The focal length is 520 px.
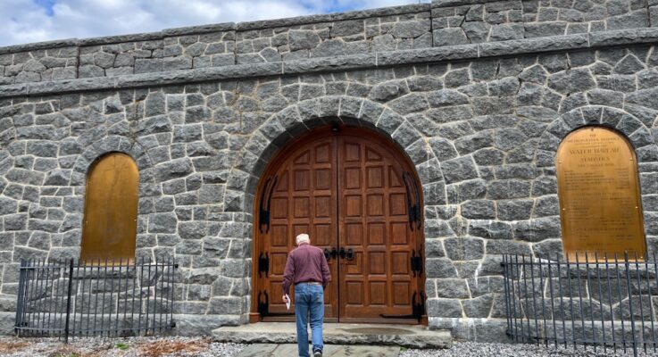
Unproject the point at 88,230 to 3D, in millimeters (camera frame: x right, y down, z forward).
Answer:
(-3581, 779, 7715)

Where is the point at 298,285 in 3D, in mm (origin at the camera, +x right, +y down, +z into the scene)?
(-322, 1133, 5496)

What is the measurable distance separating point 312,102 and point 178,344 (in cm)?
368

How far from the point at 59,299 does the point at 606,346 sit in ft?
23.7

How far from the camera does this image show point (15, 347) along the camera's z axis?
668cm

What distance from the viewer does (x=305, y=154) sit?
302 inches

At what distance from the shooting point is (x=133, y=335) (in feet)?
23.2

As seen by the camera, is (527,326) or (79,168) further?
(79,168)

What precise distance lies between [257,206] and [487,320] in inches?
138

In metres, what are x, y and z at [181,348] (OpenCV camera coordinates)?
(-1.81, 2.09, 6.36)

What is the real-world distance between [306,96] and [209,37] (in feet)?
6.13

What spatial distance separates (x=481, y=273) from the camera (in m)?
6.49

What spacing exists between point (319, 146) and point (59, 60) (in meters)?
4.51

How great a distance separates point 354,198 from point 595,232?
3093 millimetres

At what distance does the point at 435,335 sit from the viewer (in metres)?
6.11

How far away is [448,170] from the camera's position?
22.3ft

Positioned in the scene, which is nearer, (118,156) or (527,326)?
(527,326)

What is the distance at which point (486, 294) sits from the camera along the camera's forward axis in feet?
21.1

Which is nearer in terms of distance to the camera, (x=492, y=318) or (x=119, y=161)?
(x=492, y=318)

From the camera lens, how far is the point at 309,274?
546 cm

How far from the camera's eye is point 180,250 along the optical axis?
288 inches
